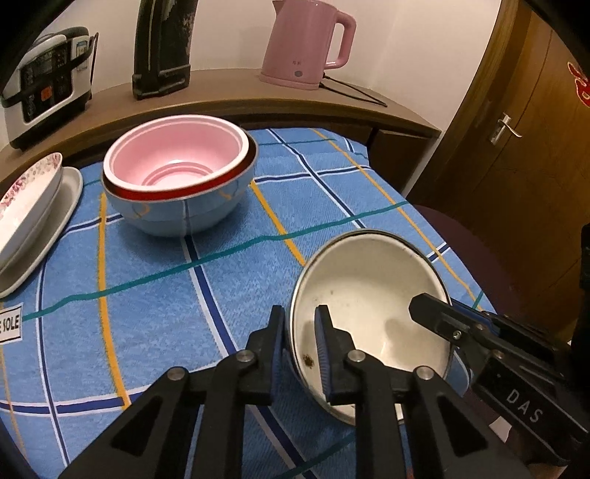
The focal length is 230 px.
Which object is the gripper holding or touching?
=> A white bowl with a dark rim
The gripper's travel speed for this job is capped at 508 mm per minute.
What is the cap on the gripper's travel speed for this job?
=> The travel speed is capped at 508 mm per minute.
how far is the light blue bowl at pixel [181, 214] from the blue checked cloth at pixel [166, 295] in real life
Answer in meters.
=> 0.058 m.
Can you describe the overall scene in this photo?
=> A black gripper reaches over a table covered with a blue cloth, with a white dark-rimmed bowl at its jaws. A stack of bowls and some white dishes sit further back on the table. Behind them, a wooden surface holds a pink kettle and other items, and there is a brown door on the right.
Relative to the light blue bowl at pixel [181, 214], how far back does point [409, 79] sit? Answer in meters.
=> 0.482 m.
Estimate depth: the blue checked cloth at pixel [166, 295]. Answer in meters.
=> 0.136 m.
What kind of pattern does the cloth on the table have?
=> Crossing coloured lines, like a check
How far away from the viewer does the pink bowl at pixel [177, 162] sit? Answer in meters.
=> 0.184 m.
